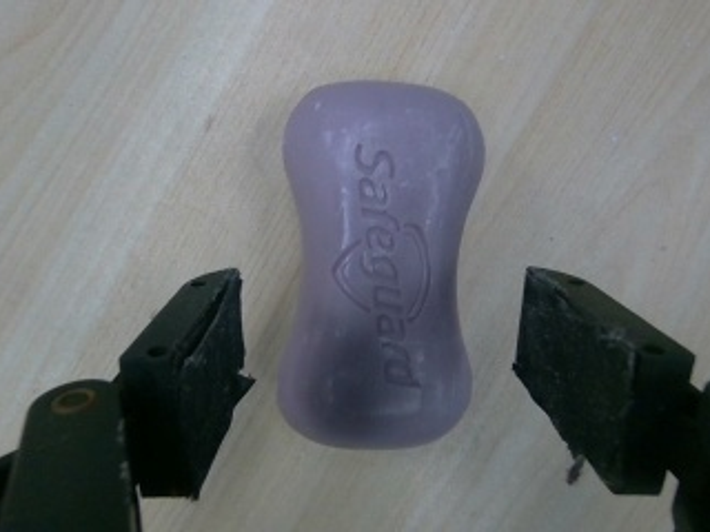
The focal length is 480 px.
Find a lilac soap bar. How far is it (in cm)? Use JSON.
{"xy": [384, 145], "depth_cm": 11.2}
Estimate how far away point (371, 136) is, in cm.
11.2
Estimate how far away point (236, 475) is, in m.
0.145
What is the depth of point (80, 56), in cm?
13.4
